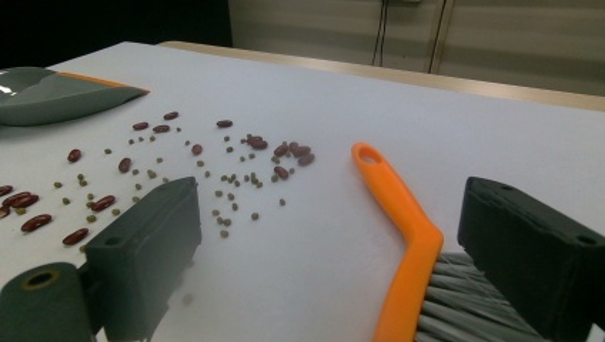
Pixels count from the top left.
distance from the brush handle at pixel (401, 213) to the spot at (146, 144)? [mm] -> My estimate is 238 mm.
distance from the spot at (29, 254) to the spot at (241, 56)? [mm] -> My estimate is 448 mm.
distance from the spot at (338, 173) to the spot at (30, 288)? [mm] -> My estimate is 208 mm.
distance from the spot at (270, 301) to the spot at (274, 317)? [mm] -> My estimate is 9 mm.
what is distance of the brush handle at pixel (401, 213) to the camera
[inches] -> Looks like 7.7 in.
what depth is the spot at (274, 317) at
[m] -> It's about 0.157 m away.
